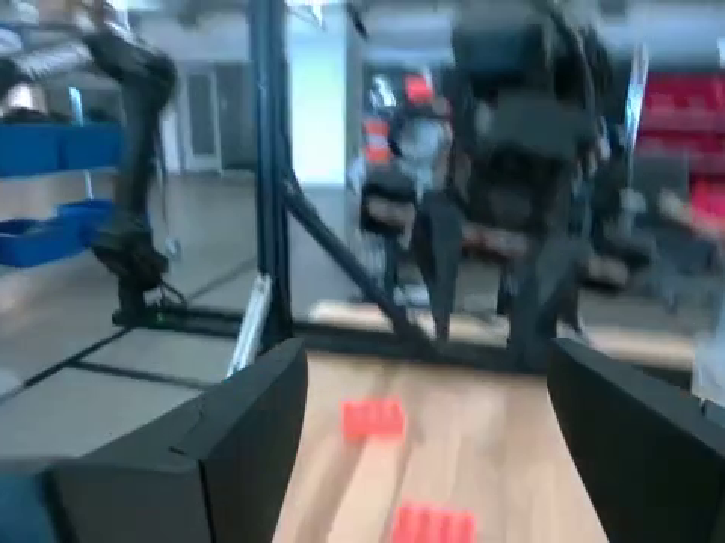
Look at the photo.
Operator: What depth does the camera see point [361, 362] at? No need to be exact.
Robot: roughly 670 millimetres
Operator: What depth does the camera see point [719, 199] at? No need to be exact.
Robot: roughly 2044 millimetres
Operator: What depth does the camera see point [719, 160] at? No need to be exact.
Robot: roughly 3153 millimetres
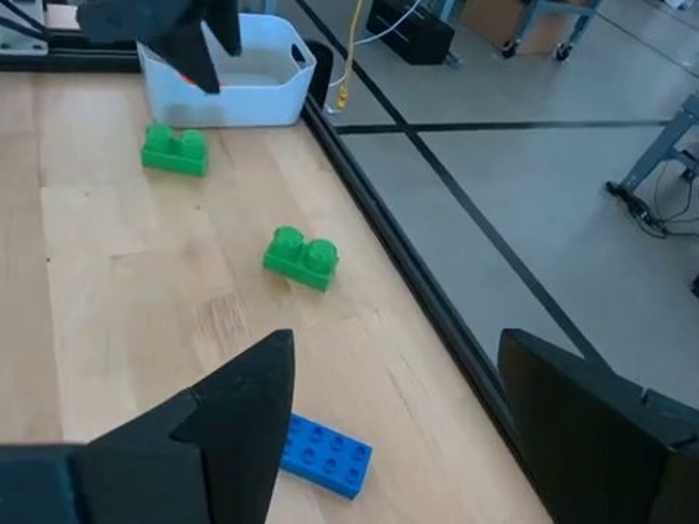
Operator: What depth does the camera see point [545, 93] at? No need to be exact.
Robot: roughly 3070 millimetres
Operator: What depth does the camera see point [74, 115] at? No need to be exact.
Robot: roughly 514 millimetres
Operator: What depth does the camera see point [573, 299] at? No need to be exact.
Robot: roughly 1797 millimetres
